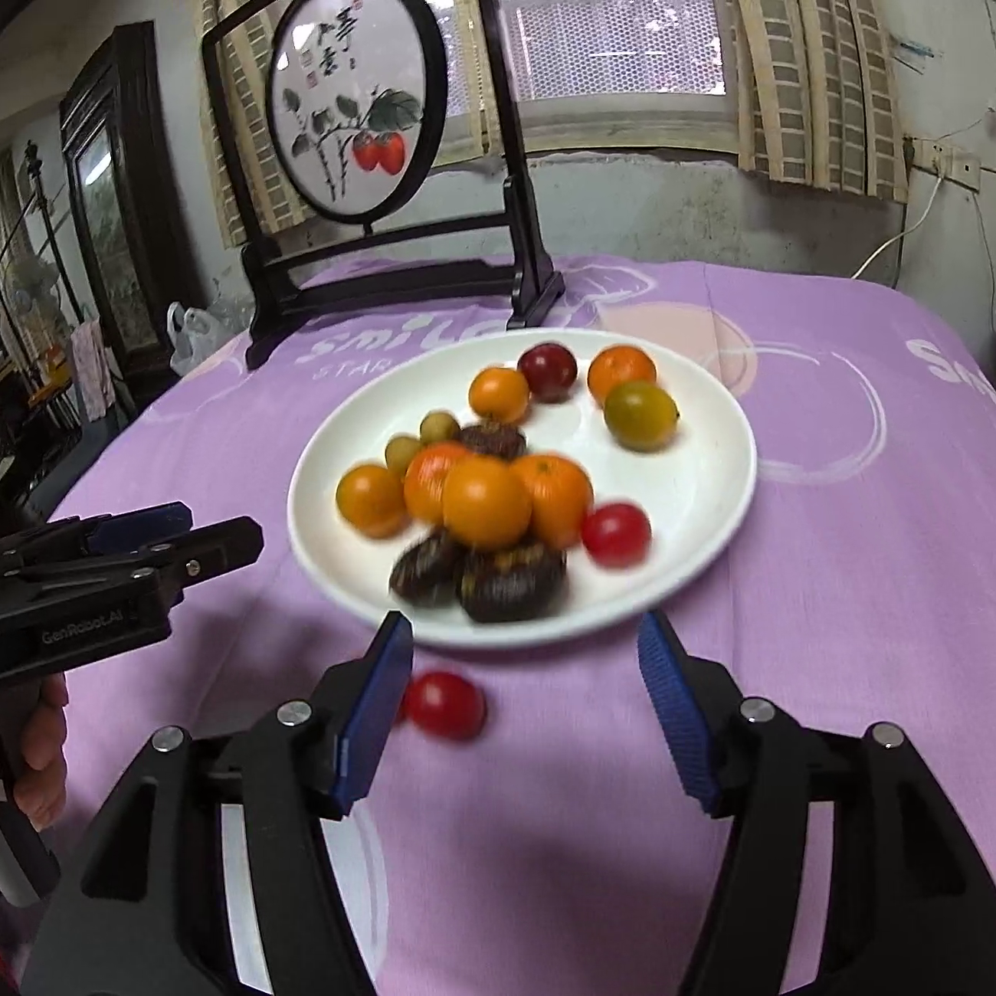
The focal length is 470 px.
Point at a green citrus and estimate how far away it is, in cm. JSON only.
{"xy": [640, 414], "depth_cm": 24.8}
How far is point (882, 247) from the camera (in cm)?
62.2
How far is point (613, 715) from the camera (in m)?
0.167
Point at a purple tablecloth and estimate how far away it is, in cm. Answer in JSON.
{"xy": [879, 614], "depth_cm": 16.4}
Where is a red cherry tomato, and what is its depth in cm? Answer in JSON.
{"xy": [444, 706], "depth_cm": 15.6}
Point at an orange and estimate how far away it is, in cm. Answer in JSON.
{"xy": [486, 502], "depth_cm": 17.7}
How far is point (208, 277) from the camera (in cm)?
122.6
